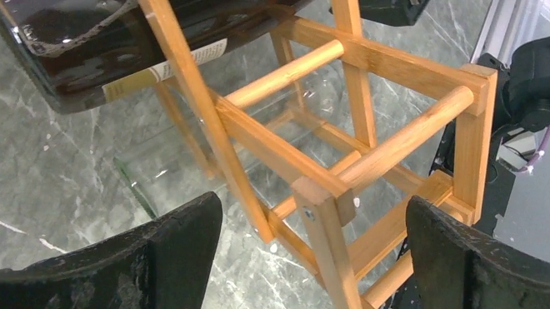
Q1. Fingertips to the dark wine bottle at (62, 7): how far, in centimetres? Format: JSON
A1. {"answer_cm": 15.6}

